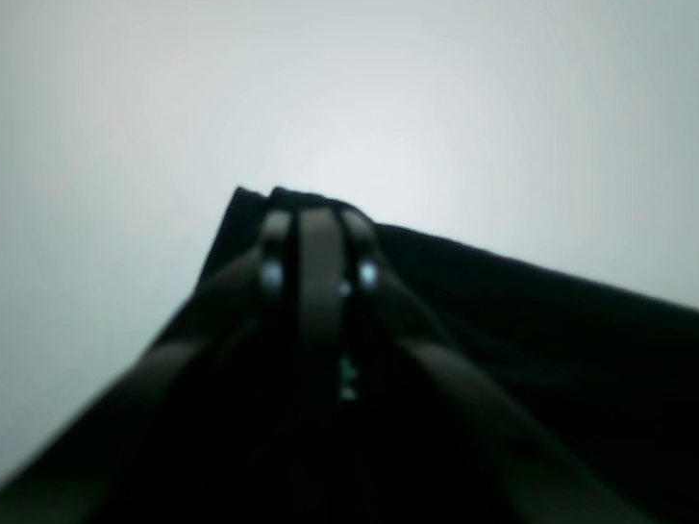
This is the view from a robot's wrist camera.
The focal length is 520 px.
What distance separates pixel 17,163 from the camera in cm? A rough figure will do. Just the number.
18

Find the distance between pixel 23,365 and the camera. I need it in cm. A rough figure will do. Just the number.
16

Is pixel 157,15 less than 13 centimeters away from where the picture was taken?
no

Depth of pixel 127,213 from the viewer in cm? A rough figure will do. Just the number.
18

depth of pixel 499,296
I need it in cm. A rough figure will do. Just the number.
17

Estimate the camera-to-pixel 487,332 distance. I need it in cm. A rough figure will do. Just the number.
17

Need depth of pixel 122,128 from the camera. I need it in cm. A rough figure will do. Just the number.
19

